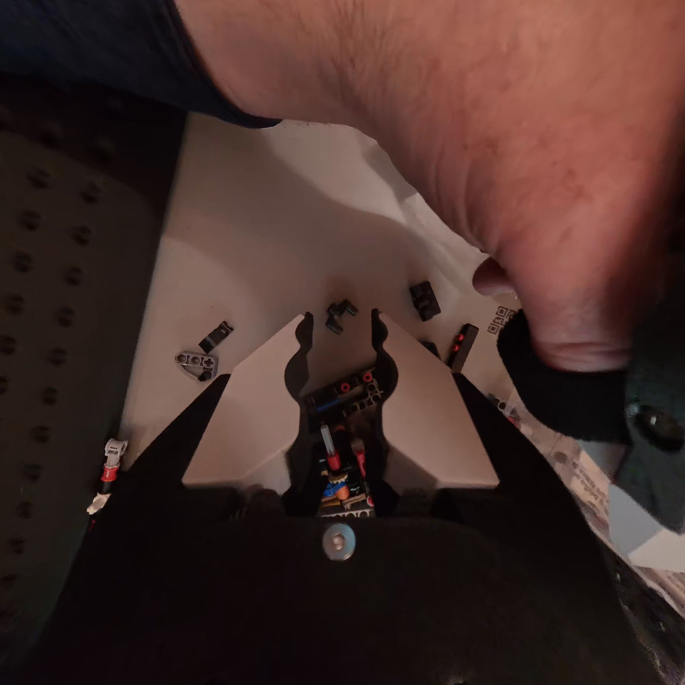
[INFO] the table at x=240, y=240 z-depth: 0.180 m
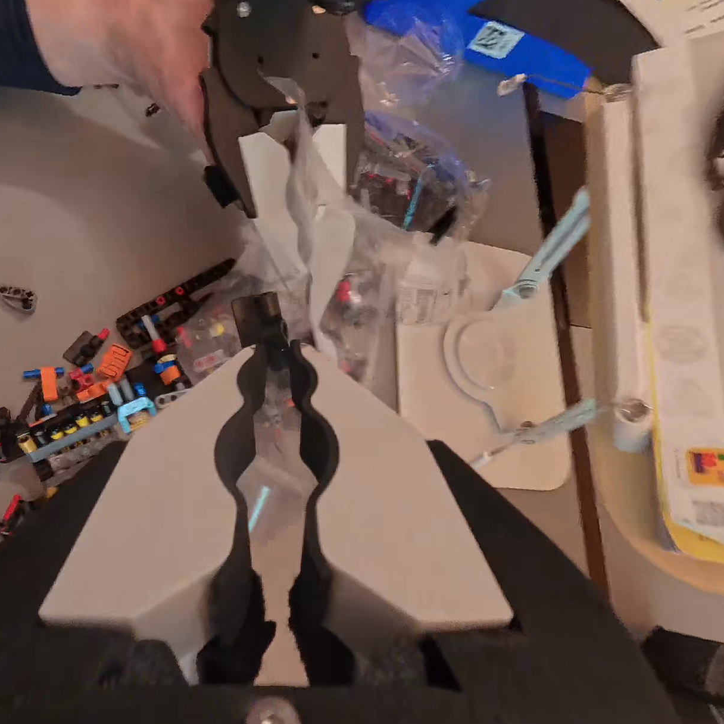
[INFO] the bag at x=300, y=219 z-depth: 0.275 m
